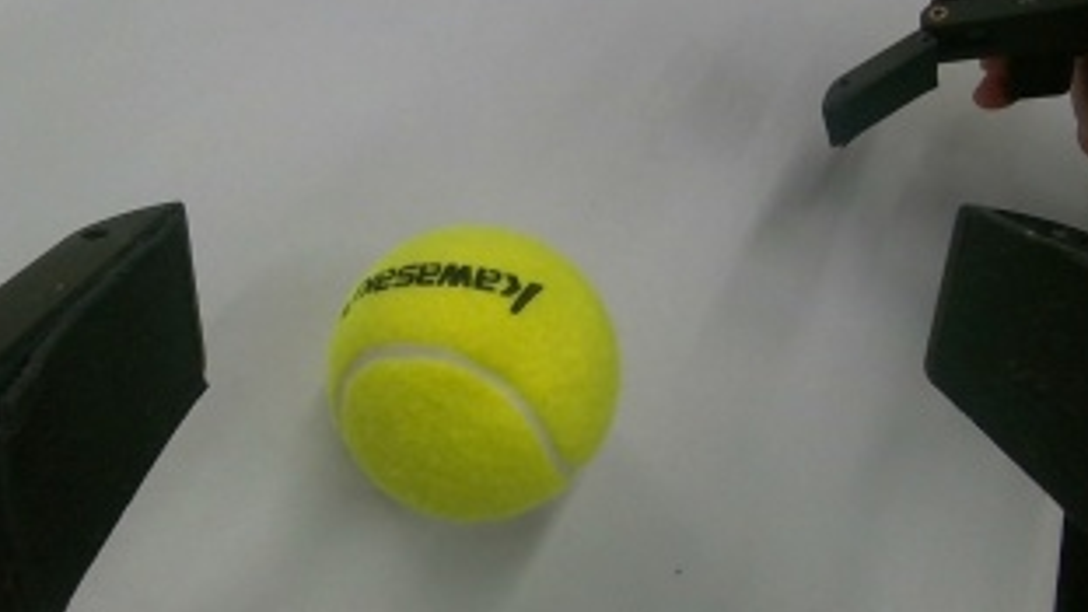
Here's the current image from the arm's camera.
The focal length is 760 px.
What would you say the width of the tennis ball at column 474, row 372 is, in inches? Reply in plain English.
The real width of the tennis ball at column 474, row 372 is roughly 2.4 inches.
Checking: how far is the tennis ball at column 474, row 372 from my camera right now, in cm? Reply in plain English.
From where the picture was taken, the tennis ball at column 474, row 372 is about 14.6 centimeters away.
